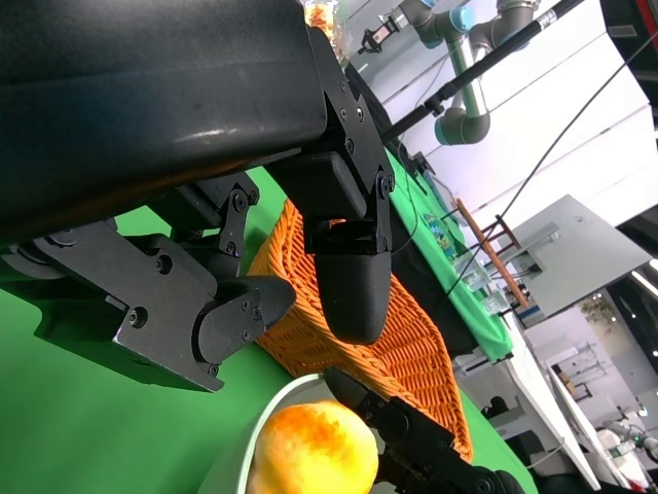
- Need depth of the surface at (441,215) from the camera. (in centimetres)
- 134.5 centimetres, roughly.
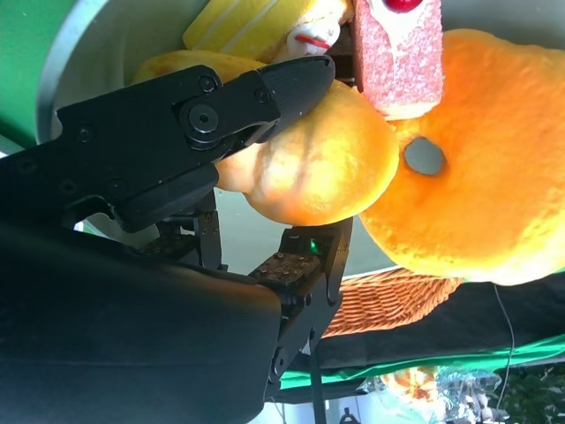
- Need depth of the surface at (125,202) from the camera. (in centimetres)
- 7.0 centimetres, roughly.
